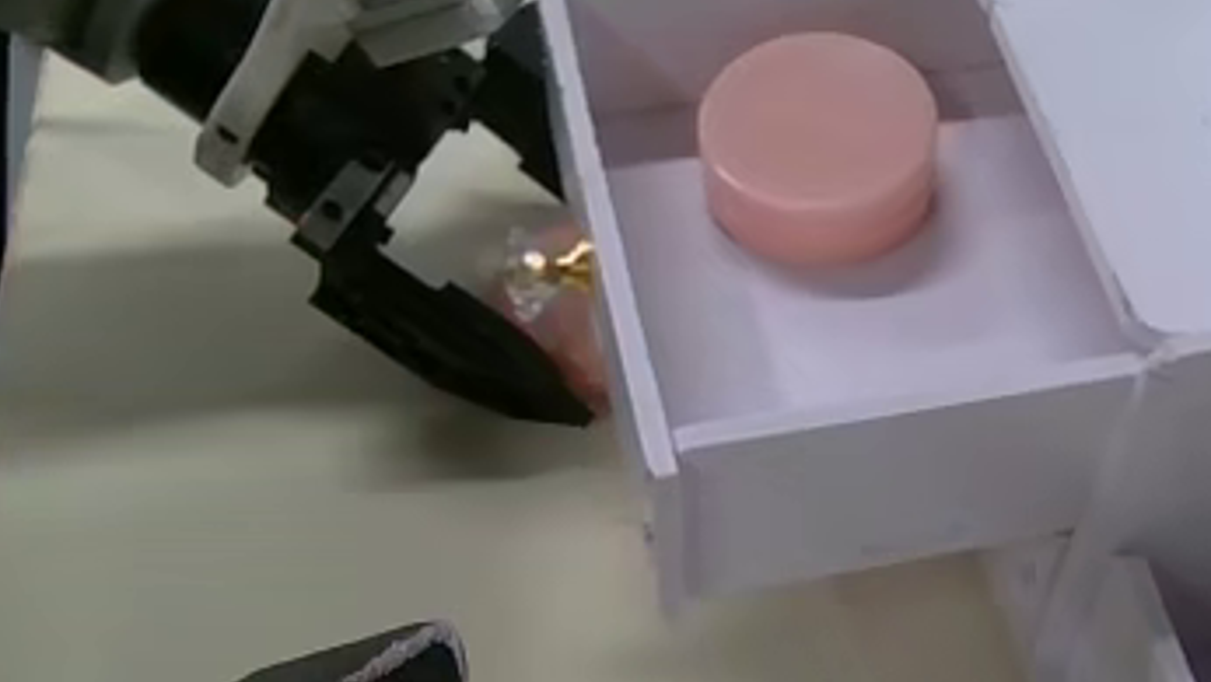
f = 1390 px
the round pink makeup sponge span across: 0.049 m
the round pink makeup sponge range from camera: 0.297 m
